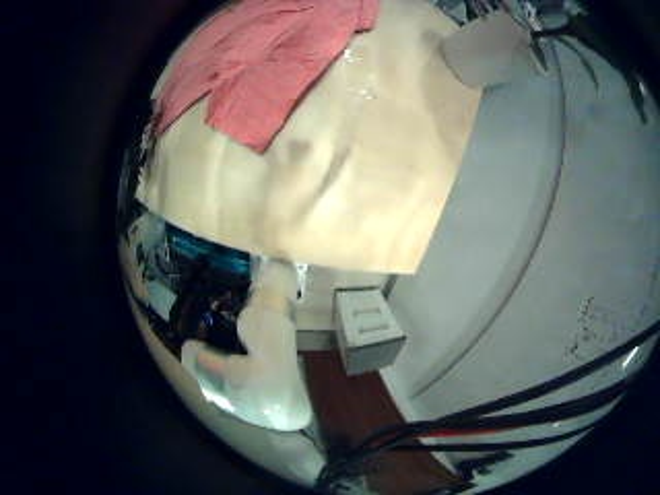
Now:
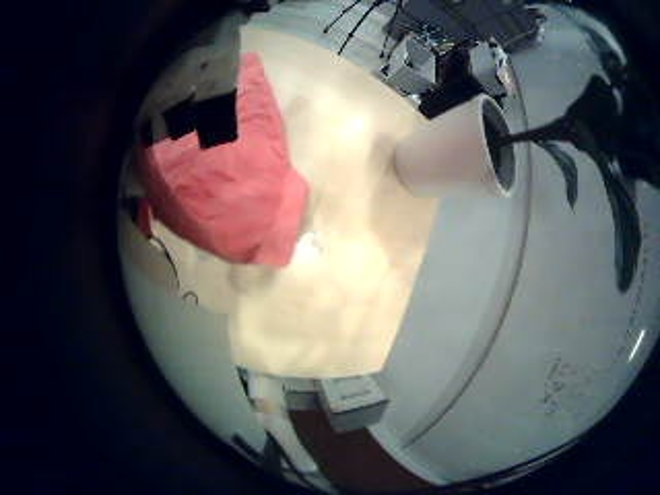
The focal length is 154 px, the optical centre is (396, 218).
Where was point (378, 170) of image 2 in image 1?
[428, 50]
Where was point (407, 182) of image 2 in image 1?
[453, 66]
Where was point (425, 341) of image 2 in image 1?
[451, 269]
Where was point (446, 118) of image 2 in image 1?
[485, 16]
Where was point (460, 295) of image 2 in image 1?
[493, 219]
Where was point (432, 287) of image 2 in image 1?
[463, 212]
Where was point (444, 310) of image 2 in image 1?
[474, 235]
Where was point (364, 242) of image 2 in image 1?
[415, 100]
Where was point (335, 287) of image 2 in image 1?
[384, 137]
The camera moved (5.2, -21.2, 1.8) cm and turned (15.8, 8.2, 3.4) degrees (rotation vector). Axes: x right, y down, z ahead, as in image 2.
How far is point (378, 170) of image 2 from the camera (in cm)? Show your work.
In image 1: (428, 50)
Lens distortion: too large to triangulate
Depth ≈ 32.5 cm
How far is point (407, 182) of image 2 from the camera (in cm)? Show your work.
In image 1: (453, 66)
Lens distortion: too large to triangulate
Depth ≈ 33.6 cm
